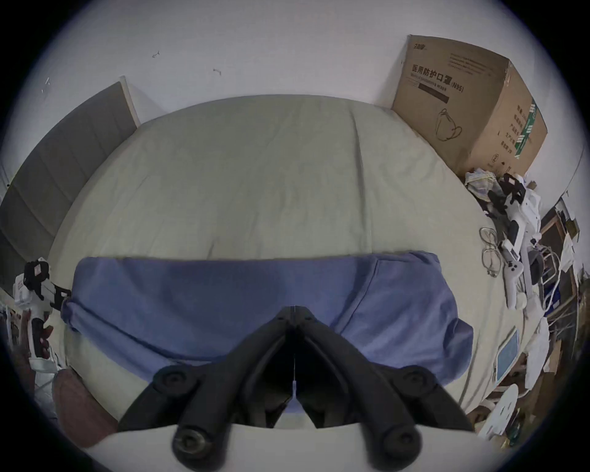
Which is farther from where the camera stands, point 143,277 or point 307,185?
point 307,185

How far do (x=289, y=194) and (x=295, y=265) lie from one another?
0.124 metres

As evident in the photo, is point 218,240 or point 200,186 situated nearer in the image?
point 218,240

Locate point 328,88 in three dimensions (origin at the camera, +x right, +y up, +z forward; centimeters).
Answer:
(16.8, 73.6, 65.2)

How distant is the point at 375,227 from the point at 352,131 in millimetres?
346

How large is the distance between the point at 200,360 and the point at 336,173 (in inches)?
14.11

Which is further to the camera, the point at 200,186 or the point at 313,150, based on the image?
the point at 313,150

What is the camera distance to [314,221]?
0.824ft

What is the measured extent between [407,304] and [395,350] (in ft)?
0.198

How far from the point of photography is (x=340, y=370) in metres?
0.051

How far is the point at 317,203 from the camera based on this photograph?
0.269 meters

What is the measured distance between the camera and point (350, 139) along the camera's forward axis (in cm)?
40.0

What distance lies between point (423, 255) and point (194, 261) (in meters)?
0.330

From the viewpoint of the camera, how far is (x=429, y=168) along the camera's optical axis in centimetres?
37.3

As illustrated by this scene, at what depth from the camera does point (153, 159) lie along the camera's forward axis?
0.355 m

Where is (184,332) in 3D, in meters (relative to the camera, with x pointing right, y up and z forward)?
(-0.126, -0.109, 0.154)

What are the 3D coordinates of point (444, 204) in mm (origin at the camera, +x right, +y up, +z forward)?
(343, 72, 298)

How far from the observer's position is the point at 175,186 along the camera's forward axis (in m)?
0.287

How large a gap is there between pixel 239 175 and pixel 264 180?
2.02 inches

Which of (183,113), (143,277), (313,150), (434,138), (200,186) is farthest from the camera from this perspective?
(183,113)

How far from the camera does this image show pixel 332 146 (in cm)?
37.1

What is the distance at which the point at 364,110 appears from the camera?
588 mm

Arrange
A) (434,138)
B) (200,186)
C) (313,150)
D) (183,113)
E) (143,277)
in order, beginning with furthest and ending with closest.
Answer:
(183,113)
(434,138)
(313,150)
(200,186)
(143,277)
